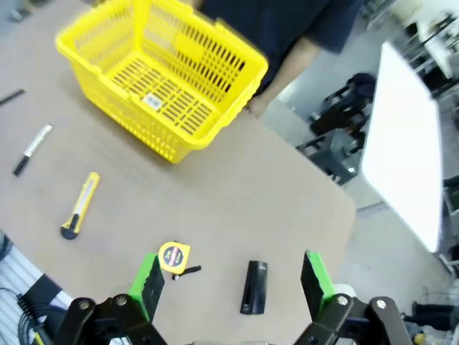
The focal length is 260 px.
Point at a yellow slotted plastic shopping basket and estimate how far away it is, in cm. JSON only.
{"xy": [168, 71], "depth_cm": 60.9}
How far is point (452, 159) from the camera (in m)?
2.87
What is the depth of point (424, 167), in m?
1.00
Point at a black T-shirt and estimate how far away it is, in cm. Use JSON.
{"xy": [273, 24], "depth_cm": 59.7}
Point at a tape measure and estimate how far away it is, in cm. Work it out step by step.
Pixel: (173, 254)
Opposite edges: (168, 271), (176, 242)
Span in pixels = √((176 - 168)² + (271 - 242)²) = 30 px
Actual span ≈ 5.8 cm
Depth = focal length × actual span / span in pixels = 260 × 5.8 / 30 = 50.3 cm
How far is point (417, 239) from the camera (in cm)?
221.0
